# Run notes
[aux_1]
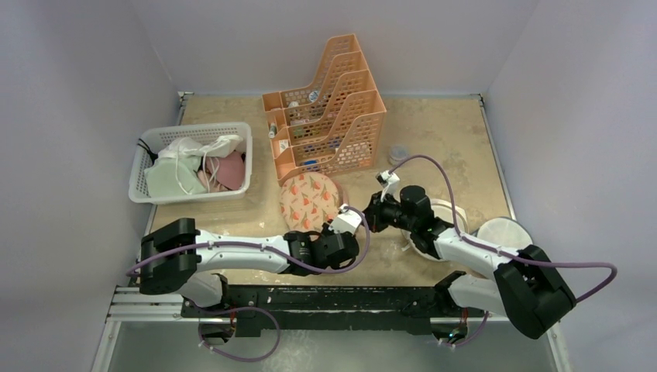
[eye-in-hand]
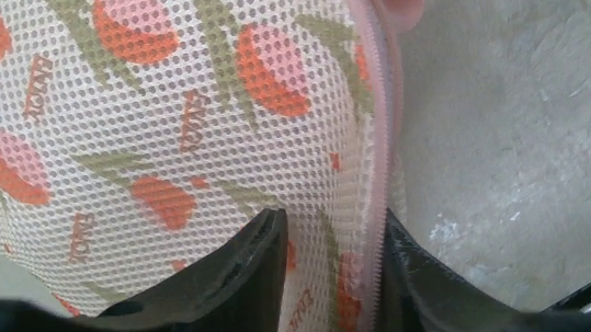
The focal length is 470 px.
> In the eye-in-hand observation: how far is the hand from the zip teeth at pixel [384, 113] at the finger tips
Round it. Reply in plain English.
Approximately 5 centimeters.
